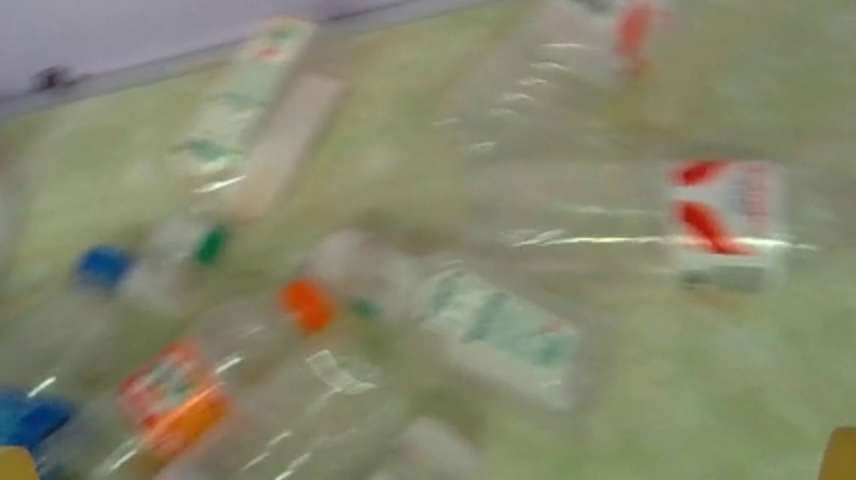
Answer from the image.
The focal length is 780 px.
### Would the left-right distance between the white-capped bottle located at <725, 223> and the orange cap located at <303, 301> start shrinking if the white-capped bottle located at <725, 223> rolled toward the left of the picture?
Yes.

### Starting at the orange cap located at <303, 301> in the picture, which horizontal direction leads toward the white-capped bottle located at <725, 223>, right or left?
Right.

